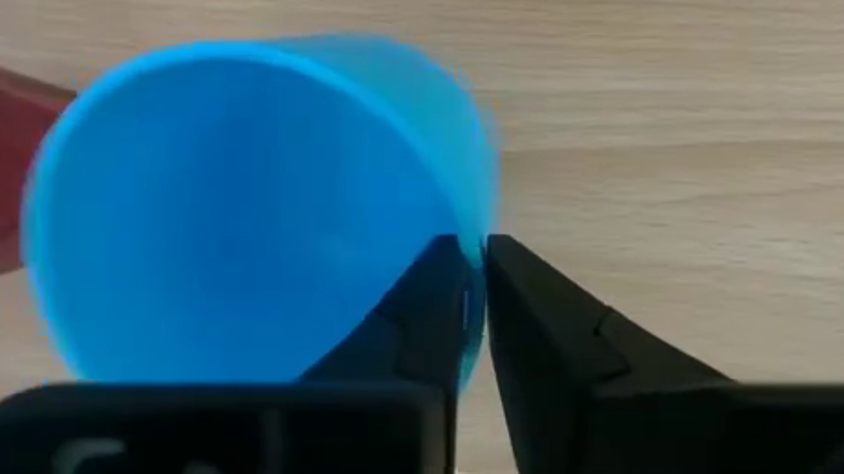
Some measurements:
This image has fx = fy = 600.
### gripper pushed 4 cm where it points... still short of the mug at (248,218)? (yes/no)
No

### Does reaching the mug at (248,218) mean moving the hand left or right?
left

